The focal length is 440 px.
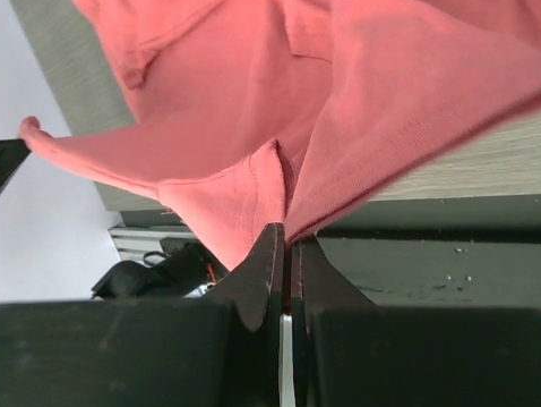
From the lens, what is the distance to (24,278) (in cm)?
81.0

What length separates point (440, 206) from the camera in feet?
1.21

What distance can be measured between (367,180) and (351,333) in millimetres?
105

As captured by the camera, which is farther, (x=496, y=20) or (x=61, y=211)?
(x=61, y=211)

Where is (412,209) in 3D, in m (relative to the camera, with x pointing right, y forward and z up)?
(0.127, 0.390, -0.005)

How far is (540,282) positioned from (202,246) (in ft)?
1.51

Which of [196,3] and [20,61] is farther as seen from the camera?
[20,61]

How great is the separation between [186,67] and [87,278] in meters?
0.55

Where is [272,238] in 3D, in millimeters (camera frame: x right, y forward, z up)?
(1, 120, -9)

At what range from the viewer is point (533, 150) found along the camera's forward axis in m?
0.29

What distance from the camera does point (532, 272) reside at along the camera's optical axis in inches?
13.05

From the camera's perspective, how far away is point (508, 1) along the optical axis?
0.24 meters

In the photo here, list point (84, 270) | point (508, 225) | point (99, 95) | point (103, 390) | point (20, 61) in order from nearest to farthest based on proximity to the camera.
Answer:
point (103, 390), point (508, 225), point (99, 95), point (20, 61), point (84, 270)

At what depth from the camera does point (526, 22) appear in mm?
239

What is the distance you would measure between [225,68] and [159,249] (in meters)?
0.43

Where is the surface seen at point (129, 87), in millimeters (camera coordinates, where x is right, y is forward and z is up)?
(-191, 606, 157)

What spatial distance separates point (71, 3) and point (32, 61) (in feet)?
0.75

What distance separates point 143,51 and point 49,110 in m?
0.38

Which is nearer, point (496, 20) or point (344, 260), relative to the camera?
point (496, 20)

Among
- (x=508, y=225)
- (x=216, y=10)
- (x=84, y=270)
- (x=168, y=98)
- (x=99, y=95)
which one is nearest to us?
(x=508, y=225)

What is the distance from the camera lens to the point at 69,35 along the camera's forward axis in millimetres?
676

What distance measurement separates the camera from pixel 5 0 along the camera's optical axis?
2.550 ft

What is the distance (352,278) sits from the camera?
1.564ft
